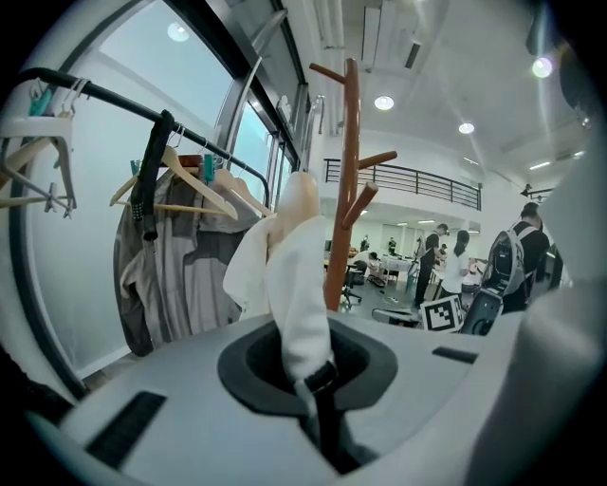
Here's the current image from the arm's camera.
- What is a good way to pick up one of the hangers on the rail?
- Lift it by its hook
- Tell me how far into the scene point (410, 213) sits, measured from the camera. (Unit: cm) Round it. Don't use digits.
- four hundred eighteen centimetres
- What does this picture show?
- A wide-angle view of a bright indoor workspace, with clothes on a hanging rail, a brown wooden stand with pegs, and several people in the background.
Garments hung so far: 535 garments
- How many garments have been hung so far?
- So far, 535 garments have been hung.
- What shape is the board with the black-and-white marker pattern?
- Square
- Assess if point (209, 291) is at a larger distance from the camera than point (394, 304).
- no
- Point (415, 125) nearer to the lens than the coat rack @ (350, 171)?
- no
